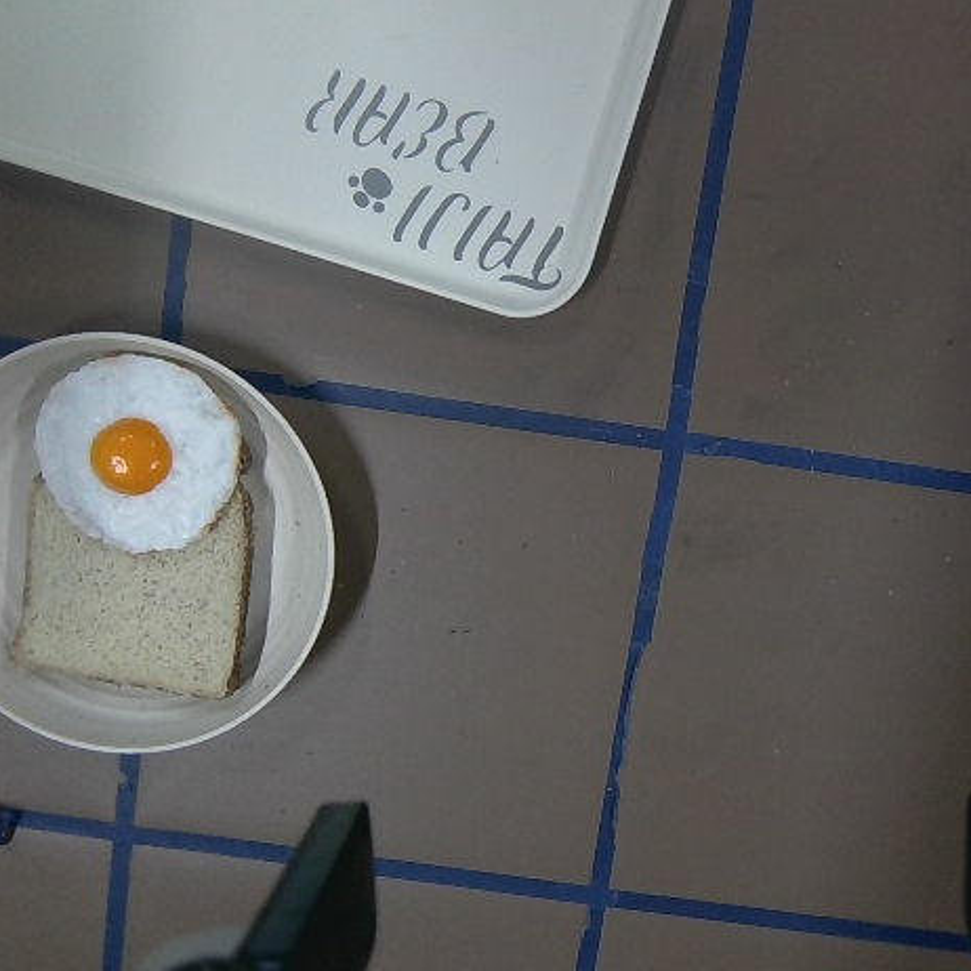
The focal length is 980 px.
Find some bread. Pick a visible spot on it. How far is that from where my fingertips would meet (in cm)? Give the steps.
Where the fingertips would meet: pixel (662, 818), depth ≈ 16.0 cm
Bread: pixel (154, 618), depth ≈ 46.3 cm
Forward = object depth − fingertip depth = 46.3 − 16.0 = 30.3 cm
Right of the fingertips ≈ -21.9 cm
Down from the fingertips ≈ 1.5 cm
Straight-line distance = √(forward² + right² + down²) = √(30.3² + (-21.9)² + 1.5²) = 37.4 cm
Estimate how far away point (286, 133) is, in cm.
45.0
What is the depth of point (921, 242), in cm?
46.1
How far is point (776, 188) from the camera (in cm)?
45.7
